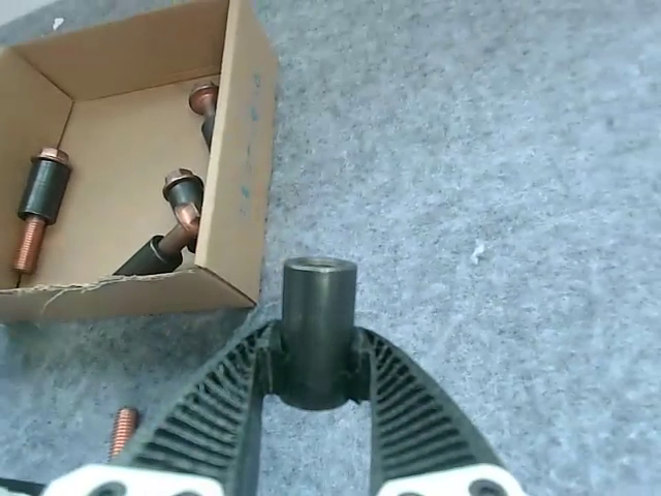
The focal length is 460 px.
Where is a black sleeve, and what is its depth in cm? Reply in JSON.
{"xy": [318, 295], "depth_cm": 11.2}
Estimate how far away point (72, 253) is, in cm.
25.8
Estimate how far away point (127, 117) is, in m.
0.291
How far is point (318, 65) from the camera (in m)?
0.269
